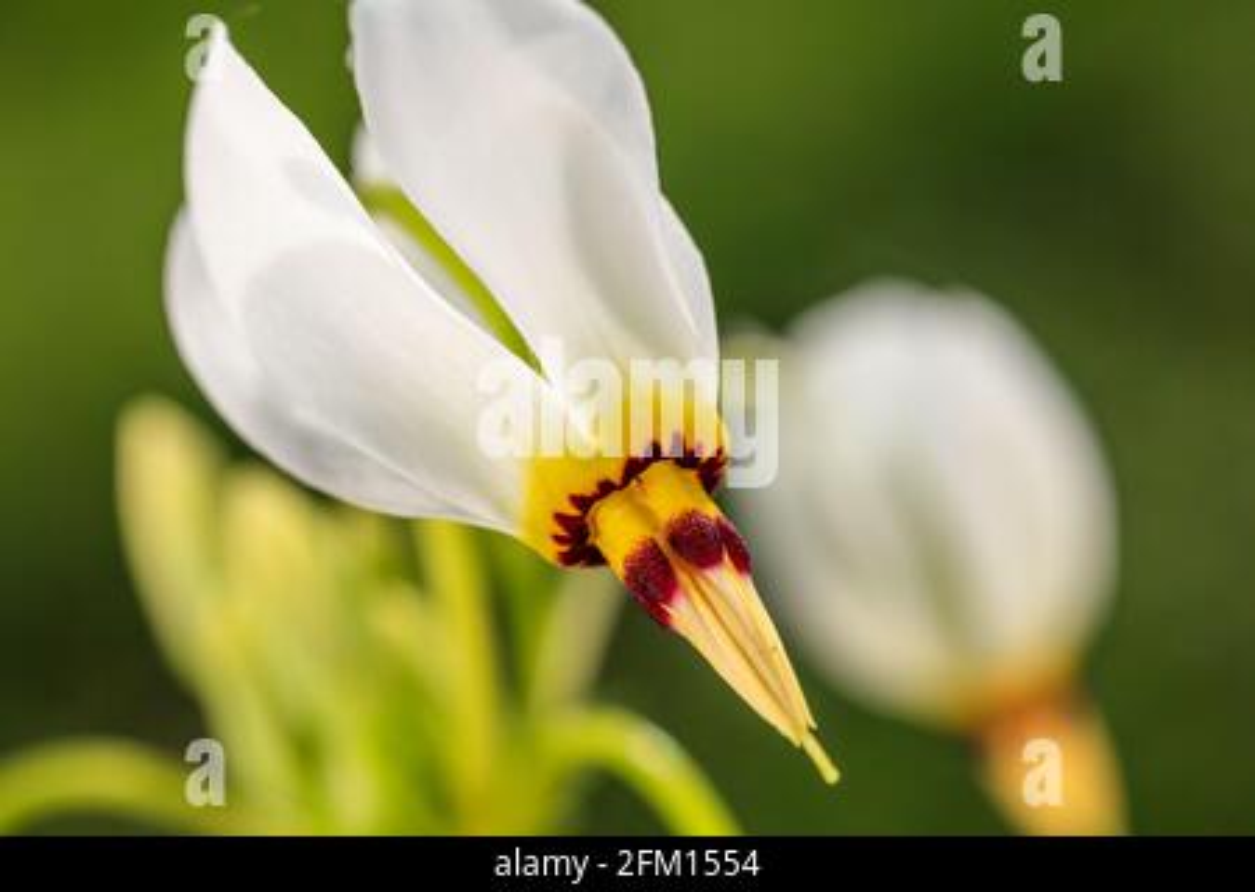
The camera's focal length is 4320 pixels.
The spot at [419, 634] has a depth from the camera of 12.4 centimeters.
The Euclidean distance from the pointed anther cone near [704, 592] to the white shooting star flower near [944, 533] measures 5.2 centimeters.
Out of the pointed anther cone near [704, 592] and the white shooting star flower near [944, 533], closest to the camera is the pointed anther cone.
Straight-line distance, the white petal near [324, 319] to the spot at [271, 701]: 3.6 centimeters.
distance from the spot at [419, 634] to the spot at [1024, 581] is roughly 3.3 centimeters
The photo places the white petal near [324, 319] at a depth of 9.5 centimeters.
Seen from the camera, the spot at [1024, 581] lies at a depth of 15.0 centimeters.
